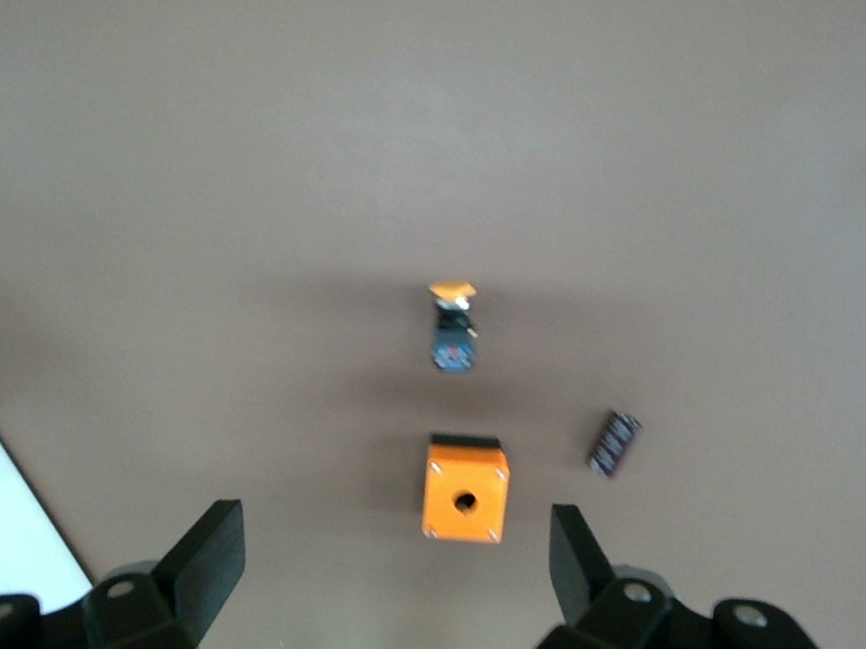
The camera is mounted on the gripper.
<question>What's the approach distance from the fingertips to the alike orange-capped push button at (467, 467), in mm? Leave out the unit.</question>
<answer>300</answer>
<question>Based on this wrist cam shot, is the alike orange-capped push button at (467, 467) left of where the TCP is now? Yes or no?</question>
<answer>no</answer>
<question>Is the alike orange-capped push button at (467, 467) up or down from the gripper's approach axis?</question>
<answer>down</answer>
